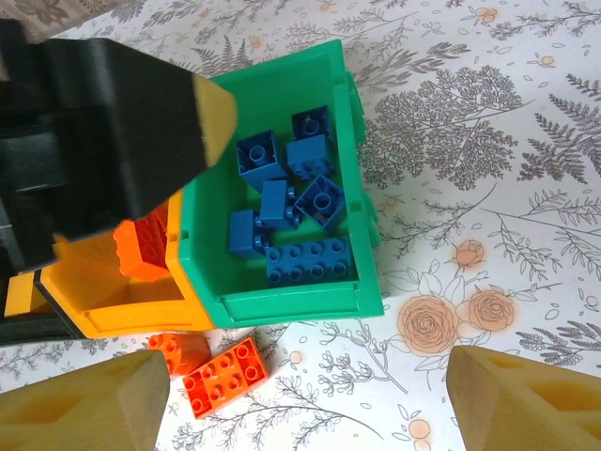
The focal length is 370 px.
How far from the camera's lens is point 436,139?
28.5cm

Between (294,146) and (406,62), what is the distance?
0.421 ft

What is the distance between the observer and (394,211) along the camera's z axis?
279 mm

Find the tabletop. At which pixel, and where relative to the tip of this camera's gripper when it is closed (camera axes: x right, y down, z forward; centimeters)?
(487, 170), offset (13.3, -7.5, 17.2)

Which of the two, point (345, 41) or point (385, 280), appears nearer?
point (385, 280)

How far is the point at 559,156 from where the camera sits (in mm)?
252

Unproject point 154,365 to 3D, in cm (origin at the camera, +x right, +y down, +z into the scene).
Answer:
(-3.5, 3.3, 8.6)

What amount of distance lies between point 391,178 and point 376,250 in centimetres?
5.8

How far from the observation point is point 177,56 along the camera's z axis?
16.49 inches

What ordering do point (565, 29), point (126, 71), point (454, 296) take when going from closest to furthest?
point (126, 71) → point (454, 296) → point (565, 29)

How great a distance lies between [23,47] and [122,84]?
25 mm

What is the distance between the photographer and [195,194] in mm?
247

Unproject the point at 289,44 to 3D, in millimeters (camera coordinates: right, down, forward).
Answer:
(-14, -182, 367)

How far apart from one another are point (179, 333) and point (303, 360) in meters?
0.100

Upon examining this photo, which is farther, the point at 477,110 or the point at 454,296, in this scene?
the point at 477,110

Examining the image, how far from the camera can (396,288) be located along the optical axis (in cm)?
26.1

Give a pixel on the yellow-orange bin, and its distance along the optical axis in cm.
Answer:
(122, 315), 28.0 cm

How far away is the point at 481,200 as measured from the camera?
0.853ft

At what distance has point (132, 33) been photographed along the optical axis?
1.520ft
